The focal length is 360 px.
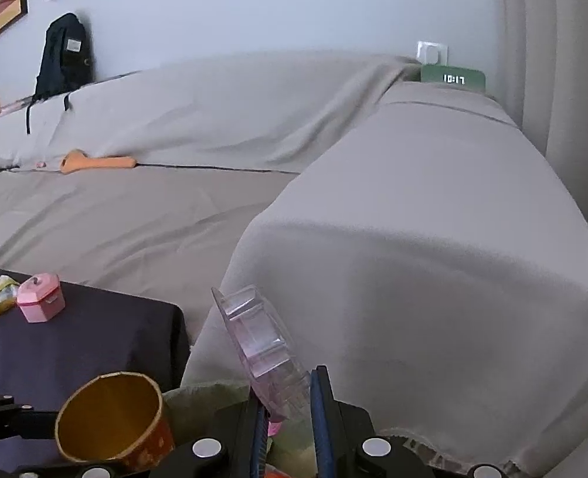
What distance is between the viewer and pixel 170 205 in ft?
2.298

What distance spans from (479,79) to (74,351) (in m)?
0.888

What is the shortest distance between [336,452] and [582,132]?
397 millimetres

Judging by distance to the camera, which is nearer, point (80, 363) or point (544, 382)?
point (544, 382)

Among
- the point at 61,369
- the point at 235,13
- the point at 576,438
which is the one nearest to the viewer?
the point at 576,438

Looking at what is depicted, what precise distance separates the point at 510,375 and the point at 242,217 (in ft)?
1.658

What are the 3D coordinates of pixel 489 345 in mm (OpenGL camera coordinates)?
(133, -68, -212)

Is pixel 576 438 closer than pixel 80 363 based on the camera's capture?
Yes

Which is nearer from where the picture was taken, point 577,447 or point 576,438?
point 577,447

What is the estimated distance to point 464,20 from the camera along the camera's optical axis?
2.541 ft

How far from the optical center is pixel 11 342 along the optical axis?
12.84 inches

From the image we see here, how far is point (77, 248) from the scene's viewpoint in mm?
588

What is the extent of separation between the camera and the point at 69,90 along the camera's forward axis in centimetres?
112.7

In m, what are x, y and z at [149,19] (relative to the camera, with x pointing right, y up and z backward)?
(-0.505, 0.815, -1.064)

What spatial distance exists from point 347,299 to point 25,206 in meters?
1.024

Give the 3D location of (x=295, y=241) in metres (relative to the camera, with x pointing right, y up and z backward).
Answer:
(0.001, -0.002, -0.235)

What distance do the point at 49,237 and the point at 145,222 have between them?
0.230 metres

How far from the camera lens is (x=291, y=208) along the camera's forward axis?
246 mm

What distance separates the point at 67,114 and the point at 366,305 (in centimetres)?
132.6

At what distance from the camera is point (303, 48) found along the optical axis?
972mm

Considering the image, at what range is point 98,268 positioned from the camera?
1.737 ft

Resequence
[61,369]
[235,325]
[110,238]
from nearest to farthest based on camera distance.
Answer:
[235,325]
[61,369]
[110,238]

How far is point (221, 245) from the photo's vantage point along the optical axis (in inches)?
22.19
